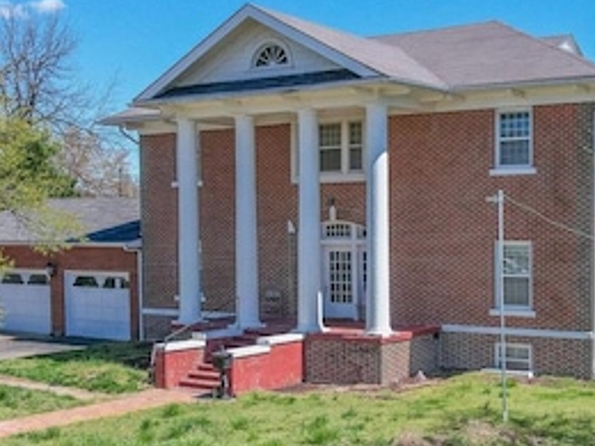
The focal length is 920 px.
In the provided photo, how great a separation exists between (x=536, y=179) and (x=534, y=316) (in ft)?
9.84

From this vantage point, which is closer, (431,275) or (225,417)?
(225,417)

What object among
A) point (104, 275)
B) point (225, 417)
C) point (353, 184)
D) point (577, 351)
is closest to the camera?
point (225, 417)

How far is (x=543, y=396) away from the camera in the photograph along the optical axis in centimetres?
1639

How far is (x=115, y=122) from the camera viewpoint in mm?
27279

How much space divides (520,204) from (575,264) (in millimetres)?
1734

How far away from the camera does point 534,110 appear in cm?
1945

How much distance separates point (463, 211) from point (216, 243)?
751cm

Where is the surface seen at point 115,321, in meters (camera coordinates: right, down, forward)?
(-5.38, 3.01, 28.90)

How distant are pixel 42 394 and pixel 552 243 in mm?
10783

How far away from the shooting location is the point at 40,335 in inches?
1218

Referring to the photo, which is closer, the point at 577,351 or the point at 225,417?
the point at 225,417

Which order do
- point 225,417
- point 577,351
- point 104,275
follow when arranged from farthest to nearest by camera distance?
point 104,275 > point 577,351 > point 225,417

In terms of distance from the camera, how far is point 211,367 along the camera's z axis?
20400mm

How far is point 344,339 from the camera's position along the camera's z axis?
1962 centimetres

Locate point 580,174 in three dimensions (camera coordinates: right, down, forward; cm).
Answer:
(596, -104, 1883)

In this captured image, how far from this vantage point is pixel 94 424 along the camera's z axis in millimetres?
15633

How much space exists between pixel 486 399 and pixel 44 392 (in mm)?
8818

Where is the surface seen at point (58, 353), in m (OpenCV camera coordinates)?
(-6.18, 3.47, 25.39)

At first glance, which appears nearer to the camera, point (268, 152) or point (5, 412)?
point (5, 412)

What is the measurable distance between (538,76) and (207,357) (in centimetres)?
943

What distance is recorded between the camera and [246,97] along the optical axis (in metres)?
21.3

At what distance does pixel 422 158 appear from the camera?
831 inches
